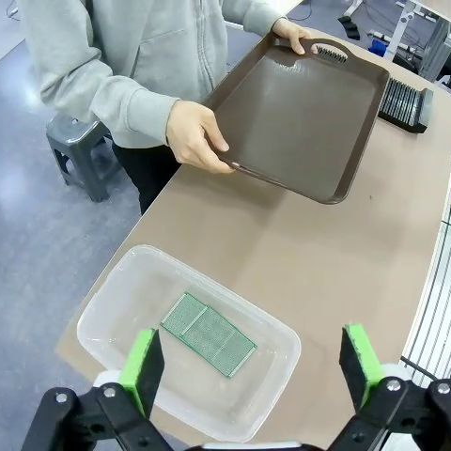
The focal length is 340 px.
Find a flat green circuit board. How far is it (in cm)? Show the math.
Pixel: (209, 333)
Endpoints: (173, 306), (244, 362)
Apparent size = √((244 − 173)² + (362 − 306)²) = 90 px
Physical size ≈ 16.3 cm
Distance = focal length × physical size / apparent size = 340 × 16.3 / 90 = 61.6 cm
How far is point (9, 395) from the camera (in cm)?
117.3
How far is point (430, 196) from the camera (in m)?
0.75
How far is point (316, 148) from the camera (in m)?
0.56
